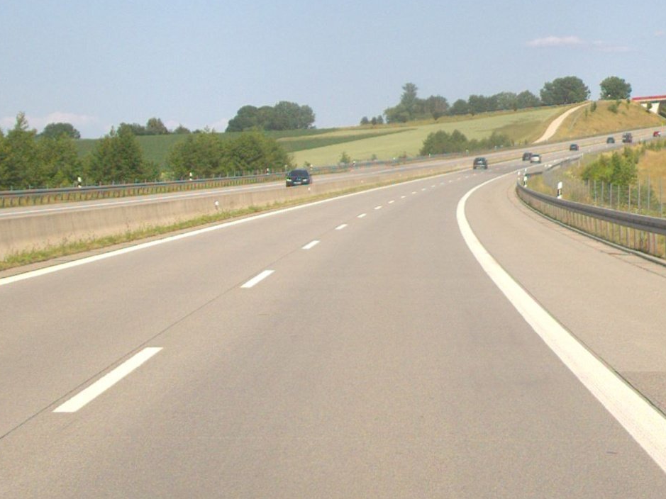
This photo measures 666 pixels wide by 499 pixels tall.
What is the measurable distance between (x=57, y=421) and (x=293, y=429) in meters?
1.54

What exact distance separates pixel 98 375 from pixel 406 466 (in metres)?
6.16

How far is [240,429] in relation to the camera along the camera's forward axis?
14940 mm

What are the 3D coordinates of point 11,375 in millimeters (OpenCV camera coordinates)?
(-2492, 970, 18955)

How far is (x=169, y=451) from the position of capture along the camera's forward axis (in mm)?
13835

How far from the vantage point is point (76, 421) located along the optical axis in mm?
15374

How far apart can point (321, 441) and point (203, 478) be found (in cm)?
200

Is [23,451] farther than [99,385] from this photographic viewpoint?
No

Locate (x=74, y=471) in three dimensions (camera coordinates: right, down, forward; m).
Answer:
(-1.35, 1.15, 12.76)

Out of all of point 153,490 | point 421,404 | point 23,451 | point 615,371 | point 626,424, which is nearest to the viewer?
point 153,490

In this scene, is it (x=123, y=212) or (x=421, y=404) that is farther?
(x=123, y=212)

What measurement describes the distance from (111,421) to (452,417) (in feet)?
7.18

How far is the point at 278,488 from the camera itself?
12109mm

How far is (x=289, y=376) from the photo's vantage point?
19072 millimetres

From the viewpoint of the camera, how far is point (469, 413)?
16065 millimetres

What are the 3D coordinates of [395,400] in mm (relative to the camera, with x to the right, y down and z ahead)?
(436, 1045, 16983)

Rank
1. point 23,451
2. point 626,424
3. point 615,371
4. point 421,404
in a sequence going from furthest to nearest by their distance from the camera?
point 615,371 > point 421,404 > point 626,424 > point 23,451

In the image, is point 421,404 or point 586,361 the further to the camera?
point 586,361

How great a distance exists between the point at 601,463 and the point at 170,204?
52.2m

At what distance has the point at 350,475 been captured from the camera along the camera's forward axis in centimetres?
1260

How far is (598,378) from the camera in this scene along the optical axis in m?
18.9

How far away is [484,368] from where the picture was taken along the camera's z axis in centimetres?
1986

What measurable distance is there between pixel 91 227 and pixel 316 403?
113 ft
